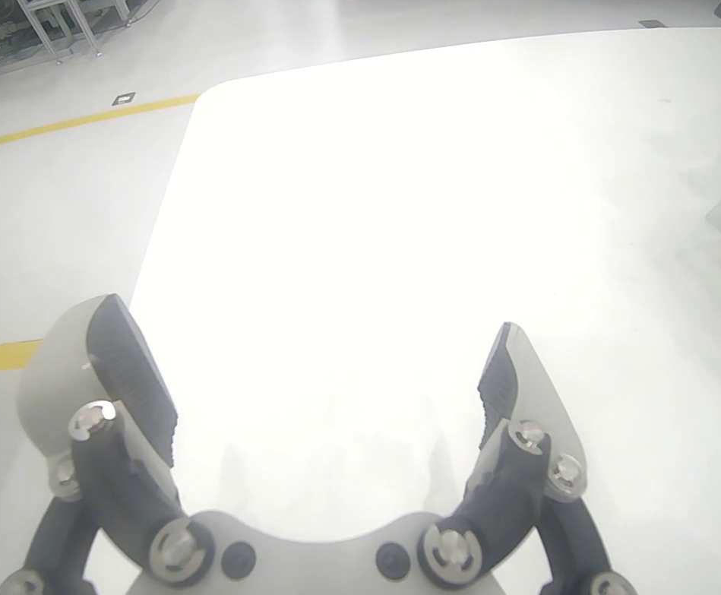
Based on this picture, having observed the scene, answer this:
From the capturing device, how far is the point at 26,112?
2.07m

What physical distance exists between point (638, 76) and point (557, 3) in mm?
2541

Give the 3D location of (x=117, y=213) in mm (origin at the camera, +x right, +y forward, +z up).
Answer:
(-1030, 1434, 362)

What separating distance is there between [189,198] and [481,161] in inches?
10.77

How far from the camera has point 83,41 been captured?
2659 millimetres

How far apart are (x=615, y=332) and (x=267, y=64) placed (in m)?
2.34

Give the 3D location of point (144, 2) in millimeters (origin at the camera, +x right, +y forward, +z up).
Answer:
(-1918, 2994, 2658)

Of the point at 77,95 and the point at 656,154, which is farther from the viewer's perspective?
the point at 77,95

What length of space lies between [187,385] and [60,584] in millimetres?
179

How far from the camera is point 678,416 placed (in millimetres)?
206

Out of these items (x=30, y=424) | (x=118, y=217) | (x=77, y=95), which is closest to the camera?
(x=30, y=424)

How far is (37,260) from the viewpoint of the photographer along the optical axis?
1.31m

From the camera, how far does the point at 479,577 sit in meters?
0.06

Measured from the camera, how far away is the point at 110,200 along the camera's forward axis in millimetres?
1489

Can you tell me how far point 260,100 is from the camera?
433 millimetres

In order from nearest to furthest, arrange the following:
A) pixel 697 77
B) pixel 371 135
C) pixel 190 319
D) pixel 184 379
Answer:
1. pixel 184 379
2. pixel 190 319
3. pixel 371 135
4. pixel 697 77

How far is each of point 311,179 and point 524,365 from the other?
28.5 cm

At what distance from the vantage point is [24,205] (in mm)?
1528

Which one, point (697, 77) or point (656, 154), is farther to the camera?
point (697, 77)

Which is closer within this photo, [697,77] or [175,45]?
[697,77]

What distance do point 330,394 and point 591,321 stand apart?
0.17 meters

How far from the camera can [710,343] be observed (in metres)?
0.23

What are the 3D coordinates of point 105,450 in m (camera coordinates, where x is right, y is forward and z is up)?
(-0.050, 0.064, -0.030)
